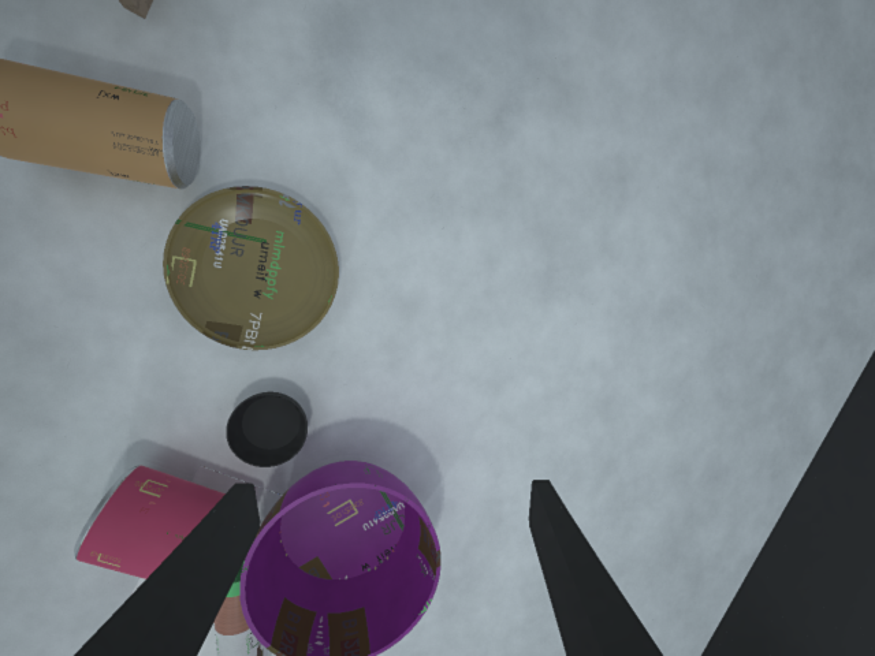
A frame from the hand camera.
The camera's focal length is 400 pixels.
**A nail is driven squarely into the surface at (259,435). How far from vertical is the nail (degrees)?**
0

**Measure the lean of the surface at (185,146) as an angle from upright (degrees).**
0

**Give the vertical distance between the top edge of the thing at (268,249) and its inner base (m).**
0.013

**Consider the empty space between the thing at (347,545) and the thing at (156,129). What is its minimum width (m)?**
0.262

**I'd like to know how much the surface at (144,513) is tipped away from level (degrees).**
41

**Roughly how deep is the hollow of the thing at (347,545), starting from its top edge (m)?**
0.078

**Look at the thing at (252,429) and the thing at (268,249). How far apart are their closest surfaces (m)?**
0.038

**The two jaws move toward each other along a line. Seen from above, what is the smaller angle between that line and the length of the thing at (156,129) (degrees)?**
8

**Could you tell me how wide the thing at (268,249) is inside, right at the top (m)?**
0.139

